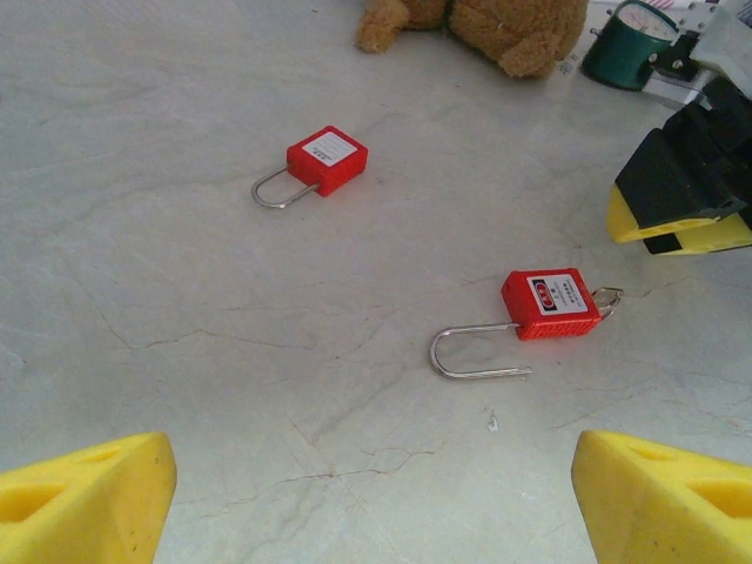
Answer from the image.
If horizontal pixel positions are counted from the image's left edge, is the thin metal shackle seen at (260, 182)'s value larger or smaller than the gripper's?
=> Smaller
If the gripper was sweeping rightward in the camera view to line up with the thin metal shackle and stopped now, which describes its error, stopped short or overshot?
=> Overshot
